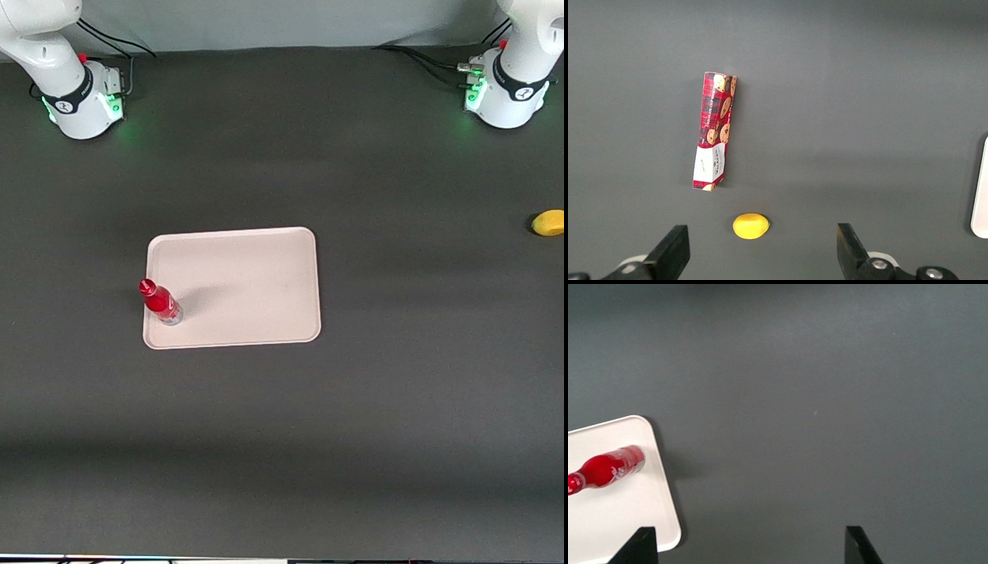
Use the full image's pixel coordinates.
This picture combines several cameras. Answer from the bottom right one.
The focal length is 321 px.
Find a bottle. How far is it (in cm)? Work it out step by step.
Pixel: (602, 470)
Edge pixels: (594, 457), (608, 485)
Size in pixels = sqrt((608 - 594)^2 + (485 - 457)^2) = 31 px
True size: about 4.8 cm
Distance = focal length * true size / size in pixels = 321 * 4.8 / 31 = 49.7 cm
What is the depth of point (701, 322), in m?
0.58
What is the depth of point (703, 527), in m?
0.61
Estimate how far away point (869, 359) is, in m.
0.57
